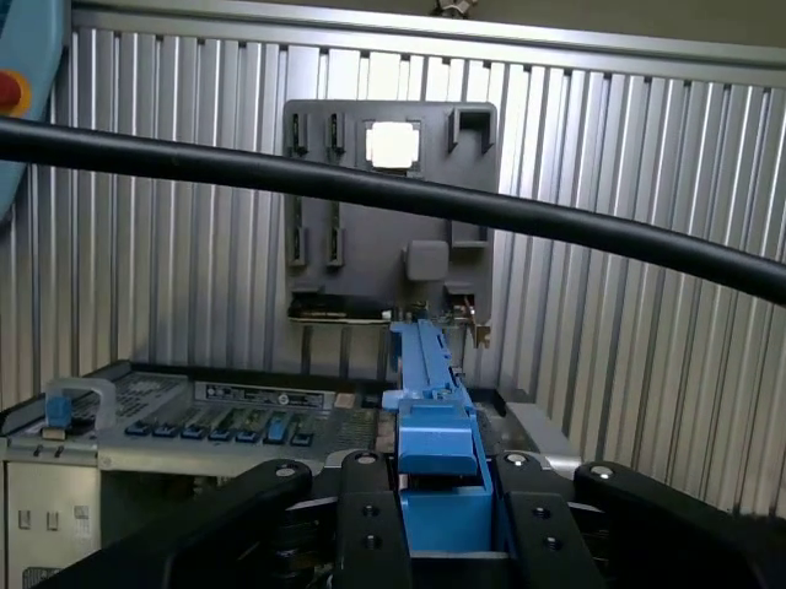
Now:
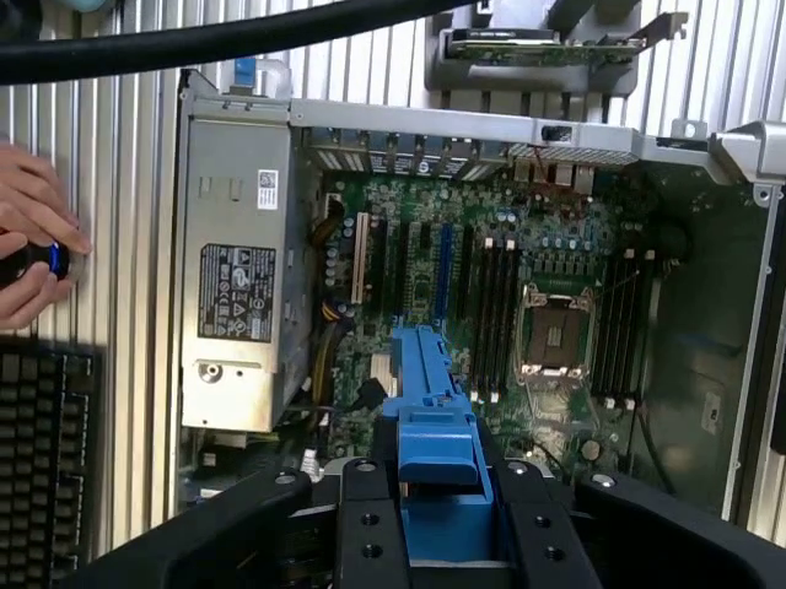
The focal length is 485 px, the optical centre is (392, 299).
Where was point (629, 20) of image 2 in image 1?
[480, 260]
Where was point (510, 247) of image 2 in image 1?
hidden
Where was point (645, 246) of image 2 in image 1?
hidden
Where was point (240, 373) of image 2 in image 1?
out of view
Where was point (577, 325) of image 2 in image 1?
hidden
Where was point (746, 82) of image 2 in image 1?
[597, 312]
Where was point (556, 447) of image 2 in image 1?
out of view
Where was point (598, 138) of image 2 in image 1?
hidden
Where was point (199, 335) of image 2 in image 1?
out of view
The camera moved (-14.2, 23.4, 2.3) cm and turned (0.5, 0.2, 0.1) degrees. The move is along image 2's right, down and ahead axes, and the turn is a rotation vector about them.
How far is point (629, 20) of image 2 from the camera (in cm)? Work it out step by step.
Match in image 1: (480, 260)
Lens distortion: small
With the camera's turn undone = (480, 260) rotated by (-0.5, -0.2, -0.1) degrees = (478, 264)
Disparity in y = 264 - 20 = 244 px
Pixels from centre = 264 - 299 = -35 px
Depth = (focal length × move down - pixels from centre × move ahead) / disparity = (485 × 23.4 - (-35) × 2.3) / 244 = (11349 - (-80.5)) / 244 = 11429.5 / 244 = 46.8 cm
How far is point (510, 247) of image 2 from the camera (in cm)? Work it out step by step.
Match in image 1: hidden, so can't triangulate
Depth by eye ≈ 45.3 cm
